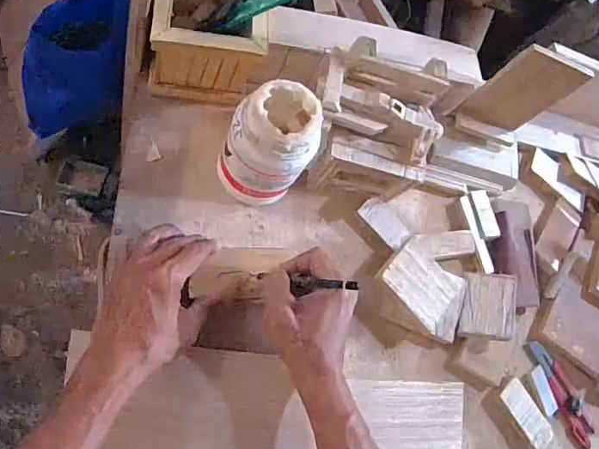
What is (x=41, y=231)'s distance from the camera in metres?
1.330

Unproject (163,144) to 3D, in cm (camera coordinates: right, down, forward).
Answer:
(-13.8, -8.2, 52.3)

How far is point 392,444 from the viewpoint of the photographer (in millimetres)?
490

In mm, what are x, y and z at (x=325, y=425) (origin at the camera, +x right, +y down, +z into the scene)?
(24, 168, 421)

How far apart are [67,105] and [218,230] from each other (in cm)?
33.6

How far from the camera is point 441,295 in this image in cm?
53.8

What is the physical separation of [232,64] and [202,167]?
11.0 centimetres

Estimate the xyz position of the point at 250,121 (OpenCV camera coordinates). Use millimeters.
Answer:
(-40, -85, 428)

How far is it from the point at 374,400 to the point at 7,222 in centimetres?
120.5

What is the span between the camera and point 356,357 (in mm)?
524

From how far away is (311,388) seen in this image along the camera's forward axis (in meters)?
0.431

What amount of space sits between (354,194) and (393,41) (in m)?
0.172

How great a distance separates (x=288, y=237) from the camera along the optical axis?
0.544 metres

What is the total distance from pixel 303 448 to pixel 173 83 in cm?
38.8

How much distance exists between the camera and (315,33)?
521mm

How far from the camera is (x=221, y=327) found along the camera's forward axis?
0.501m

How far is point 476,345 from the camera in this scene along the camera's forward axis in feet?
1.847
